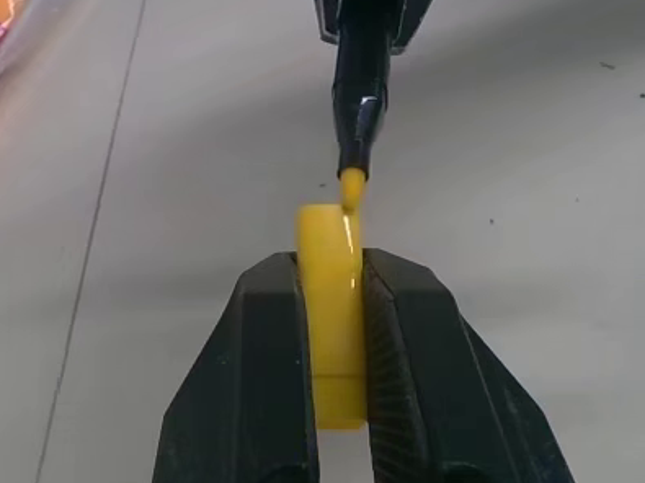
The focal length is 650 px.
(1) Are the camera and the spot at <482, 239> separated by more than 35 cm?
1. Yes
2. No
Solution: 2
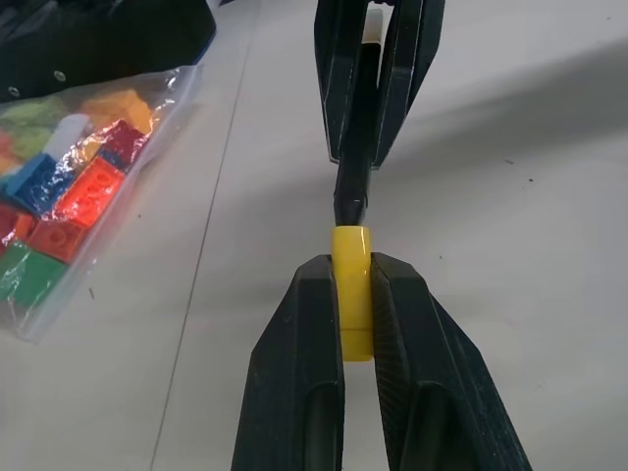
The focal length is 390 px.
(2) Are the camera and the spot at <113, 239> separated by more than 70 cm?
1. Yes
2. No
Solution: 2
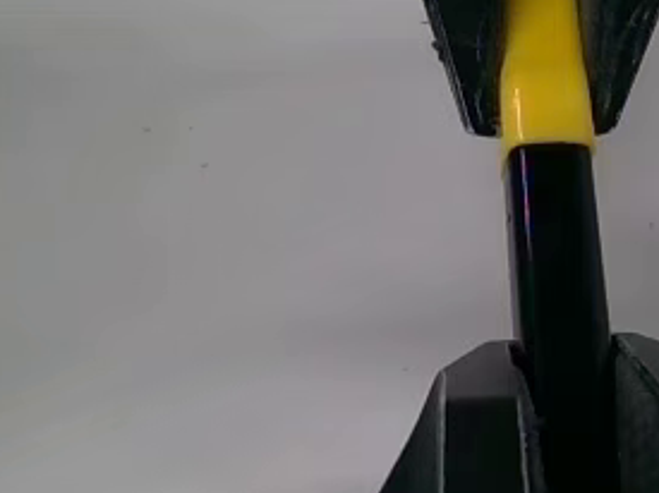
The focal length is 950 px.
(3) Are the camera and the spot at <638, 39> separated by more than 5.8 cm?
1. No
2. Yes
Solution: 2
